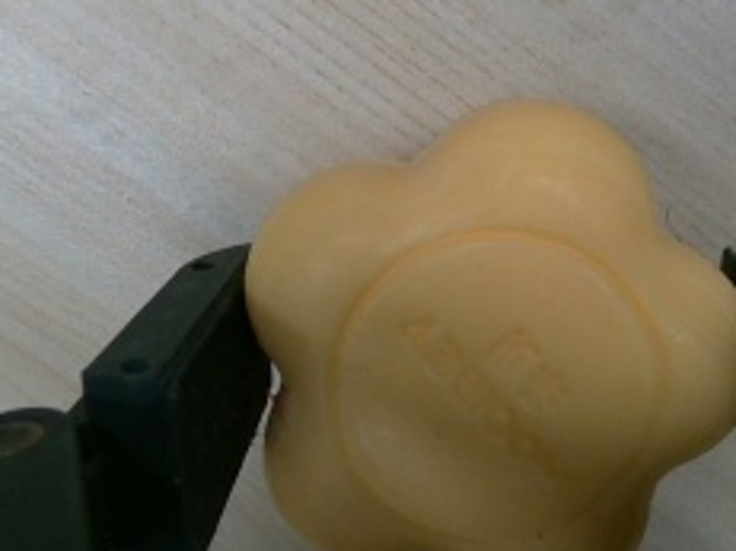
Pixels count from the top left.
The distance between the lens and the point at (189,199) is 11.4 cm.
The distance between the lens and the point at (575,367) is 6.9 cm.
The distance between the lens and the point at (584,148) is 7.4 cm.
